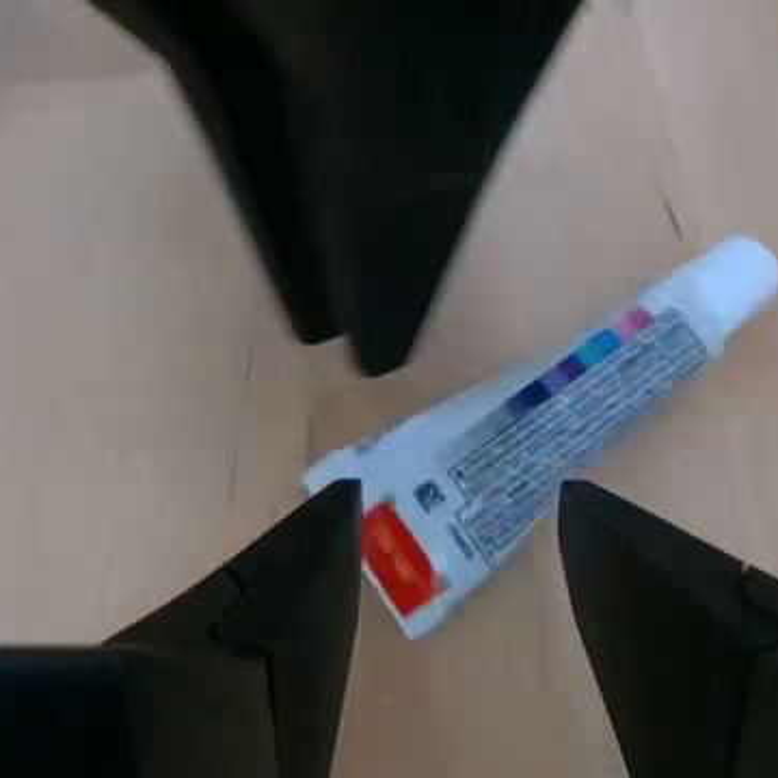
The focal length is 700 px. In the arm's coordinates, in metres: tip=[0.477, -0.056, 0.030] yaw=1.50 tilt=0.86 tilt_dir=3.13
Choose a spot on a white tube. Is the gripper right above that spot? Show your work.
White tube: pixel (539, 433)
Going straight down, the gripper lands at: (465, 554)
Gap right in the picture ≈ 0.014 m
Gap up in the picture ≈ 0.023 m
Picture right, in the arm's axes = (cos(yaw), sin(yaw)) = (cos(1.50), sin(1.50)) = (0.071, 0.997)
Picture up, in the arm's axes = (-sin(yaw), cos(yaw)) = (-0.997, 0.071)
Move = gap right × picture right + gap up × picture up = 0.014 × (0.071, 0.997) + 0.023 × (-0.997, 0.071) = (-0.022, 0.016) m
Target = tip + move = (0.477, -0.056) + (-0.022, 0.016) = (0.455, -0.040) m
Length of the move = √((-0.022)² + 0.016²) = 0.027 m
Lined up (within 0.02 m)? 0.027 ≥ 0.02, so no
